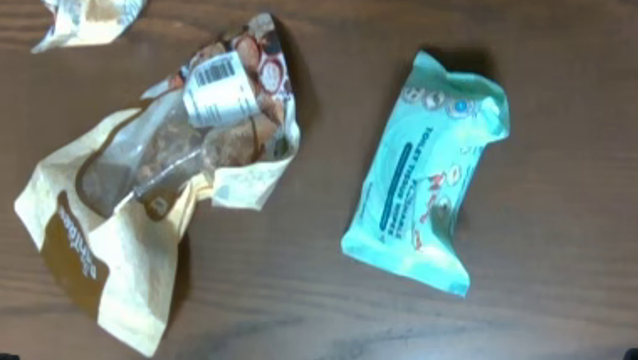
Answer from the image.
I want to know how far the spot at <162, 281> is from the camera.
=> About 12.9 in from the camera.
How far does the camera sit from the spot at <96, 31>?
=> Looks like 13.4 in.
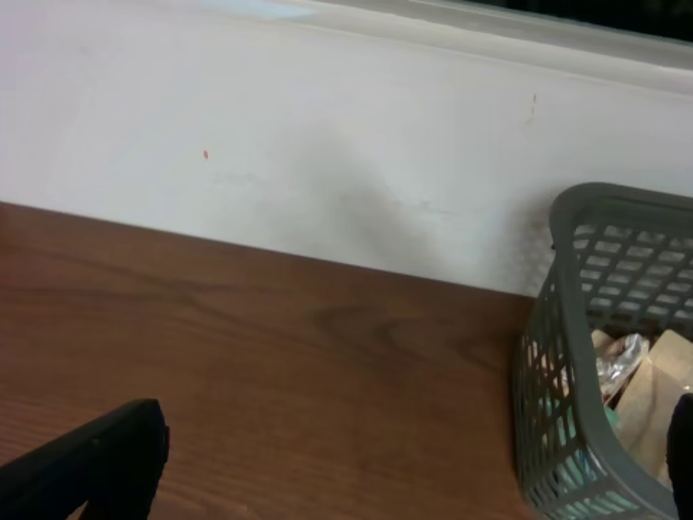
I want to know how far the spot at <224, 83> is from the camera.
=> About 20.2 in from the camera.
How far does the camera sit from the spot at <296, 148>?
=> Looks like 22.1 in.
